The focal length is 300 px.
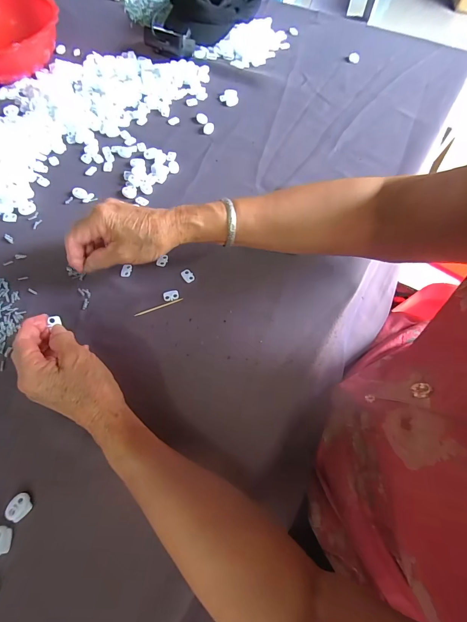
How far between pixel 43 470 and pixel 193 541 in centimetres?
17.0

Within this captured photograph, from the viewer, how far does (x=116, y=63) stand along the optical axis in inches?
22.58

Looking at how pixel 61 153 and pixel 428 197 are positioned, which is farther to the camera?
pixel 61 153

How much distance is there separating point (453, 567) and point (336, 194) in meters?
0.299

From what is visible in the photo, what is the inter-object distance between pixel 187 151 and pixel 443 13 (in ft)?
8.393

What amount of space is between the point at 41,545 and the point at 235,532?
0.179 m

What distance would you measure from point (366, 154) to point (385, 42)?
35.2 centimetres

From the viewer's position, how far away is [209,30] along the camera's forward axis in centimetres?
59.1

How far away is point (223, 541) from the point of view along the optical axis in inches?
8.50

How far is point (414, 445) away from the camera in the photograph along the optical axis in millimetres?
198

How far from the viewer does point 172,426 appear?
292 mm

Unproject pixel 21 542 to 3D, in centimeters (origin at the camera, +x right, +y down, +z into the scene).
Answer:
(-19.2, 20.8, 24.7)

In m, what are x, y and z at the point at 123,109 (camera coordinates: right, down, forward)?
(-0.198, -0.352, 0.520)

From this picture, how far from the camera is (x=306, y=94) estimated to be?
0.568 metres

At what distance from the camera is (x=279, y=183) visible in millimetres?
466

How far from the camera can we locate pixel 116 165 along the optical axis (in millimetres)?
464

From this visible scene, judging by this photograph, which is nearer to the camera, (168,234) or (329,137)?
(168,234)

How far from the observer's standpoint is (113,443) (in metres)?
0.237

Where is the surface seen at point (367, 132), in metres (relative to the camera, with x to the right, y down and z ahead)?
(0.220, -0.297, 0.523)

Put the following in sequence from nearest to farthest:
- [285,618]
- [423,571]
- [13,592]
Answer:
[423,571], [285,618], [13,592]

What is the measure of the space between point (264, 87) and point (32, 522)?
28.12 inches

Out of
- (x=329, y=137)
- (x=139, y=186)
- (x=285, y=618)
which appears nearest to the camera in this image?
(x=285, y=618)
